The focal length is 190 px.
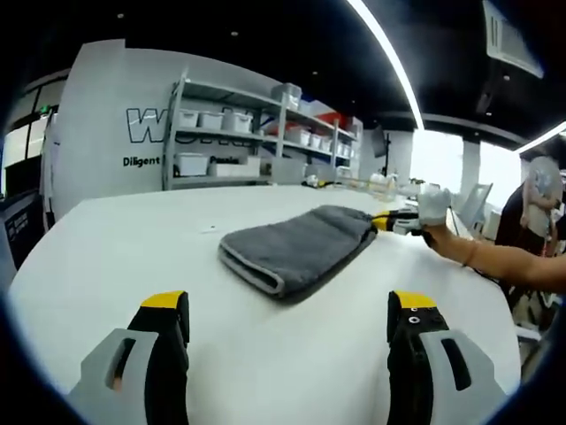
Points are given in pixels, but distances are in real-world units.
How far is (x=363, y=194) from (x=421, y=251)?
1030mm

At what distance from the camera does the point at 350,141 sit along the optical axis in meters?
4.929

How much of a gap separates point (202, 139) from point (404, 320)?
9.244 ft

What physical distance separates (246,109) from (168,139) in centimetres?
137.4

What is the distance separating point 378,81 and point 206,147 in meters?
3.750

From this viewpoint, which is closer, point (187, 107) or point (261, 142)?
point (187, 107)

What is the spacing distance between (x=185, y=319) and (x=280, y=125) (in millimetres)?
2722

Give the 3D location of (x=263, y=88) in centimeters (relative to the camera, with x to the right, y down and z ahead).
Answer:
(-41.9, -223.9, 286.7)

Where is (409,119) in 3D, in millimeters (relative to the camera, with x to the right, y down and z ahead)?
(3947, -3017, 4580)

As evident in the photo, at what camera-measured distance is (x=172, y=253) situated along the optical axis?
0.258m

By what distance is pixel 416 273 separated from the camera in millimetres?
250

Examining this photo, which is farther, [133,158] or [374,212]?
[133,158]

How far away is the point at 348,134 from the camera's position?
13.372 ft

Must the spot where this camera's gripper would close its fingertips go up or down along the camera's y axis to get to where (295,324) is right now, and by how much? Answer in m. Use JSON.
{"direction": "down", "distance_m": 0.057}

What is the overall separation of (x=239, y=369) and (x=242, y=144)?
308.2 cm

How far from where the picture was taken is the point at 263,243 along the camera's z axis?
0.873ft

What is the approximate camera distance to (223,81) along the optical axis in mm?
2303

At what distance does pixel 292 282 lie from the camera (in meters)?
0.189

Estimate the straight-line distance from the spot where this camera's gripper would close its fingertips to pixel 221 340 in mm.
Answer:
80

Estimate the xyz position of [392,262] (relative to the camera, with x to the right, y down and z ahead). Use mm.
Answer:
(189, 90, 292)

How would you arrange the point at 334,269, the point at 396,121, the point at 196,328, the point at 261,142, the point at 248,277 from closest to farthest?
the point at 196,328, the point at 248,277, the point at 334,269, the point at 261,142, the point at 396,121

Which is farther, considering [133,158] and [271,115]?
[271,115]

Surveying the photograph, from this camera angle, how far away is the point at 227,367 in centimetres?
10.0

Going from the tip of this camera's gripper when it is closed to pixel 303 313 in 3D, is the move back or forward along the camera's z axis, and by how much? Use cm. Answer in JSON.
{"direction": "forward", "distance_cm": 4.9}

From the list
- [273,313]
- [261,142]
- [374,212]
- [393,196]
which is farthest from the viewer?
[261,142]

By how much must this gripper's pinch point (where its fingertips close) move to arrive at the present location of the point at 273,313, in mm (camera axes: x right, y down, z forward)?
(-11, 52, 46)

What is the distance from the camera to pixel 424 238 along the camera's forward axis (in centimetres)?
33.0
